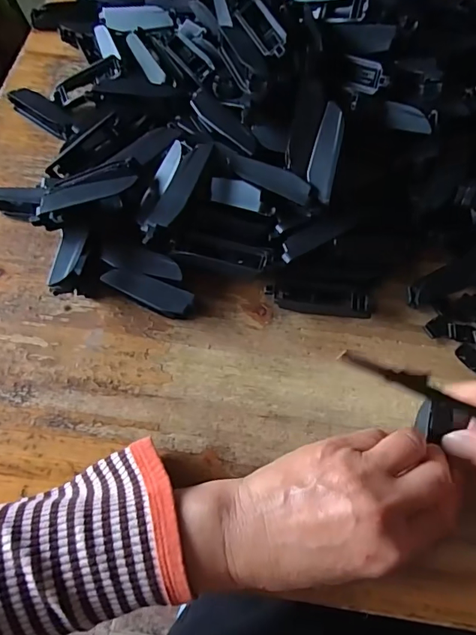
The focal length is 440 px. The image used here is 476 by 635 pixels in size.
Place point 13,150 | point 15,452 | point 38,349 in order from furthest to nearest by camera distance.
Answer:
point 13,150 → point 38,349 → point 15,452

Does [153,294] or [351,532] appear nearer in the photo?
[351,532]

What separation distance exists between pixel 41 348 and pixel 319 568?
0.726 feet

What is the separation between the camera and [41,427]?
0.932 feet

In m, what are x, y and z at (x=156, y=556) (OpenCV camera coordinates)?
(-0.039, 0.114, 0.212)

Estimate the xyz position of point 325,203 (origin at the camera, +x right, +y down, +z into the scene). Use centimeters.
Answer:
(5.9, -7.6, 29.7)

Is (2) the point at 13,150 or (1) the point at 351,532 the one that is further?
(2) the point at 13,150

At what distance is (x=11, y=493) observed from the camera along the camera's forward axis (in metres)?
0.27

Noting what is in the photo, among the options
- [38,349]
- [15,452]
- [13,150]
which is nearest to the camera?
[15,452]

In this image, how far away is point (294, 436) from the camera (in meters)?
0.29

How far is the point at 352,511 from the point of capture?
0.20 metres

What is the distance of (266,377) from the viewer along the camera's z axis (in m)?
0.30

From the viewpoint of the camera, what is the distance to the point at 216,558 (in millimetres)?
215

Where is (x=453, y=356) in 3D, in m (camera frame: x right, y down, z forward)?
(0.150, 0.027, 0.309)

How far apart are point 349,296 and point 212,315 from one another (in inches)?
3.83

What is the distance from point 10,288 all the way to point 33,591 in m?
0.20

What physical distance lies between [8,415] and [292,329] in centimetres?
19.8

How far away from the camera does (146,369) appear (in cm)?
30.1

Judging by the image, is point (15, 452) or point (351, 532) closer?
point (351, 532)

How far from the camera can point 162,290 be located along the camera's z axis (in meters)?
0.30

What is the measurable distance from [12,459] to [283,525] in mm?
174

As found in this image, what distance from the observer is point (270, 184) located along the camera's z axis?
301 millimetres

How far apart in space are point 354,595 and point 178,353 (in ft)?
0.58
